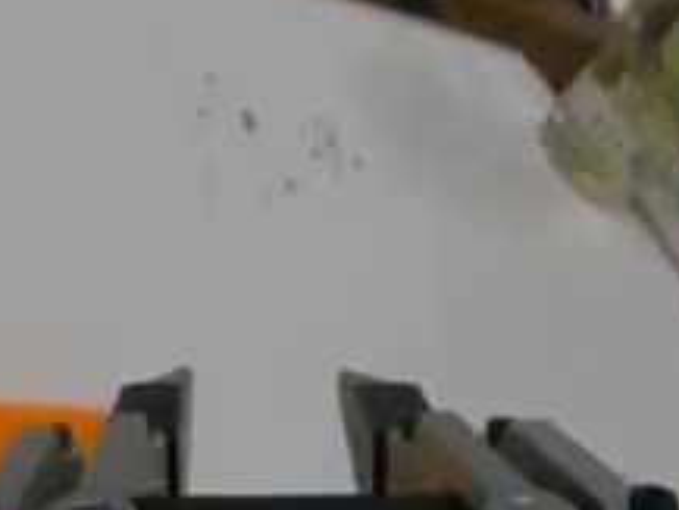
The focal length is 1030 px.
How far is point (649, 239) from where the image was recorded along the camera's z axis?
732 mm

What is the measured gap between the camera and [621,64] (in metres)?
0.67

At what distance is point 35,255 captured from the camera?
1.253 ft

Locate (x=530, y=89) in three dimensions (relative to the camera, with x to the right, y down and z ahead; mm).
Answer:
(142, -127, 790)

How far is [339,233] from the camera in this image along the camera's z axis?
20.20 inches

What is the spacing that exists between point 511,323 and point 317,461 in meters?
0.18

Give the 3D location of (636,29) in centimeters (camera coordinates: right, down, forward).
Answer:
(18.6, -14.4, 66.4)

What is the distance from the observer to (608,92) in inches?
26.61

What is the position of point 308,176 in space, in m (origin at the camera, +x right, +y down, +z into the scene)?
(-0.018, -0.041, 0.528)

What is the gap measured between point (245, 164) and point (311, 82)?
0.373 ft

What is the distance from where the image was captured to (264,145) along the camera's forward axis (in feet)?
1.72

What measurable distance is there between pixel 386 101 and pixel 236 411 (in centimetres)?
29.6

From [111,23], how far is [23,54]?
71mm

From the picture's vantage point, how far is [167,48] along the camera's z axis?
1.733 feet

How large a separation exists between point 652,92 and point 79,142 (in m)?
0.38

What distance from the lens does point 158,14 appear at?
0.55 meters

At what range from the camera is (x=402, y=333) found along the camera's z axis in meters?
0.49
